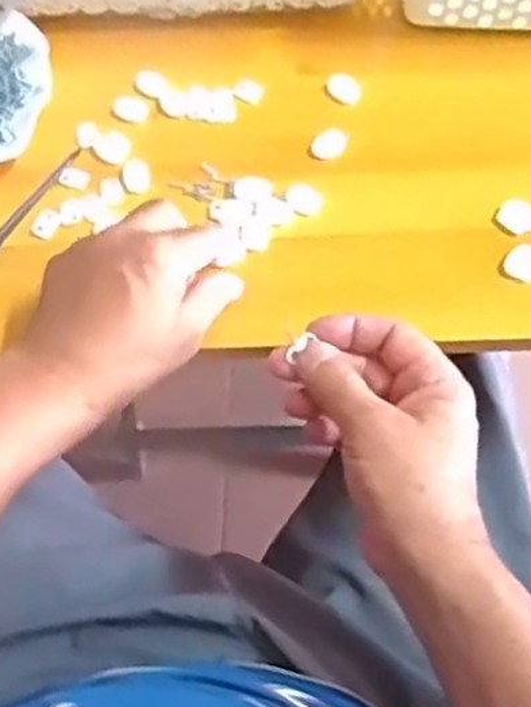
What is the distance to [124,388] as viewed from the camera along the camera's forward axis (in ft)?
1.408

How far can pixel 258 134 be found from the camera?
56.5cm

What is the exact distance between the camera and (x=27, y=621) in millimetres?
474

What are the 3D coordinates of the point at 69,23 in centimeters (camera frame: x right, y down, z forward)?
(-14.0, -23.5, 61.4)

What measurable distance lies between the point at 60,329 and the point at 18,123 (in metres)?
0.183

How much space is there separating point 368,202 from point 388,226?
21 mm

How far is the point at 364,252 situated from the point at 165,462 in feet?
1.631

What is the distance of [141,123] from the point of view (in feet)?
1.884

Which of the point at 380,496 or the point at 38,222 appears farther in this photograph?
the point at 38,222

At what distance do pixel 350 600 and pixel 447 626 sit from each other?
141mm

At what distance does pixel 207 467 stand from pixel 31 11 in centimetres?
51.9

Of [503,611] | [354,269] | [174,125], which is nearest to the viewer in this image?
[503,611]

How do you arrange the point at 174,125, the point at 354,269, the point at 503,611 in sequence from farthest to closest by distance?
the point at 174,125 > the point at 354,269 > the point at 503,611

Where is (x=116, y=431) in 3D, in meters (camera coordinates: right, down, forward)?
(-0.160, 0.084, 0.925)

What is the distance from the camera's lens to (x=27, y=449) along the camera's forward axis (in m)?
0.406

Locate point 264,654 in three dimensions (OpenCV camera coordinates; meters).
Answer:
(-0.001, 0.157, 0.455)

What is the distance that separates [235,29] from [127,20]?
0.078m

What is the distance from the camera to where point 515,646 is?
0.356 metres

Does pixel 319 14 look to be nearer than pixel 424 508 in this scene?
No

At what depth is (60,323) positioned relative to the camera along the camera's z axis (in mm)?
433

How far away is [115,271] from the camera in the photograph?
43.2cm

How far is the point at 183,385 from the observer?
3.064 ft
